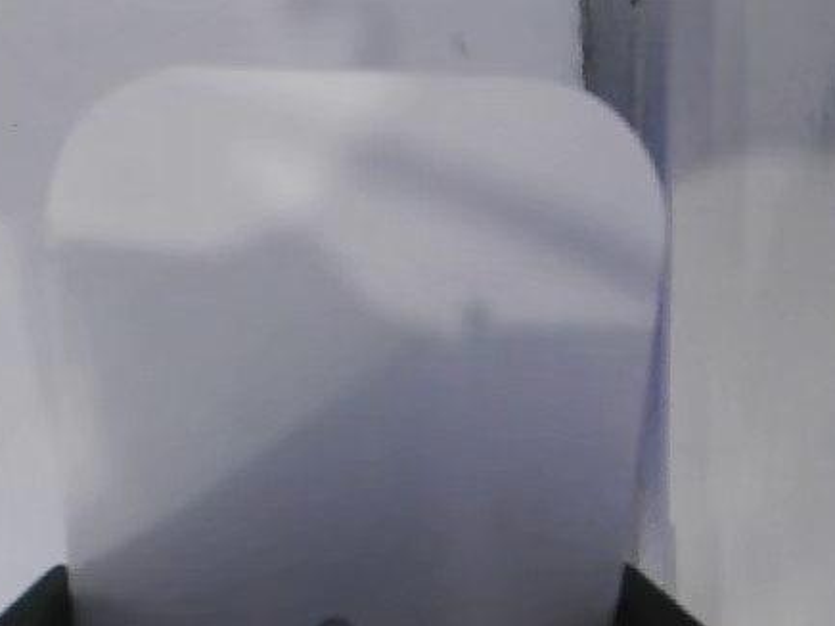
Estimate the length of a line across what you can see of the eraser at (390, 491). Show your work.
Real size ≈ 6.0 cm
Opposite edges: (67, 491), (634, 491)
Apparent size = 634 - 67 = 567 px
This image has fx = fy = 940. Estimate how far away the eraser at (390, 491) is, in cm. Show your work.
Depth = focal length * real size / apparent size = 940 * 6.0 / 567 = 9.9 cm
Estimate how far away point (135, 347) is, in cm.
9.6
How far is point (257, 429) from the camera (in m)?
0.098
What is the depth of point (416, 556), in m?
0.102
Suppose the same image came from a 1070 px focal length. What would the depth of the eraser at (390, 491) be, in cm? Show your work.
Depth = focal length * real size / apparent size = 1070 * 6.0 / 567 = 11.3 cm
